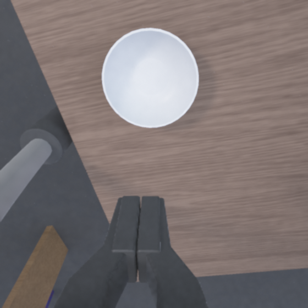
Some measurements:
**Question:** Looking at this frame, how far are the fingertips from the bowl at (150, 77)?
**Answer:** The fingertips are 13.2 in from the bowl.

